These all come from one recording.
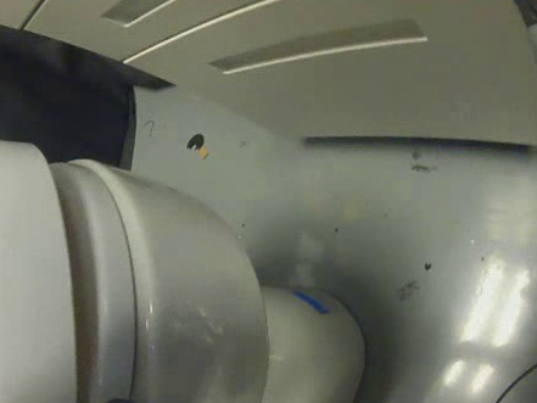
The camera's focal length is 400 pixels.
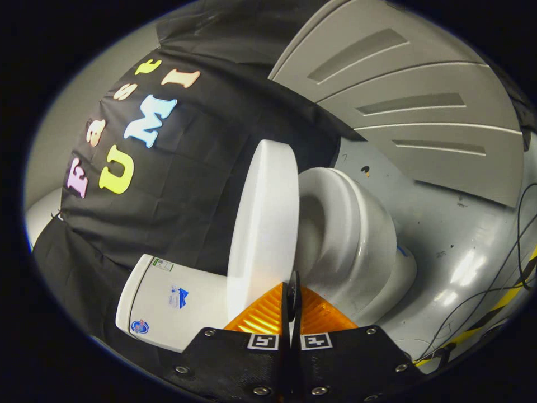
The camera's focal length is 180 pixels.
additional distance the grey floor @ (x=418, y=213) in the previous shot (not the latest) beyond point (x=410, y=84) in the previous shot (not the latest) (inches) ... 6.1
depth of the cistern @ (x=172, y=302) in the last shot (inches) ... 14.0
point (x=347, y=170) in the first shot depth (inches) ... 20.9
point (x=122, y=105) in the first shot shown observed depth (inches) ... 43.2
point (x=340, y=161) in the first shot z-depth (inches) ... 21.4
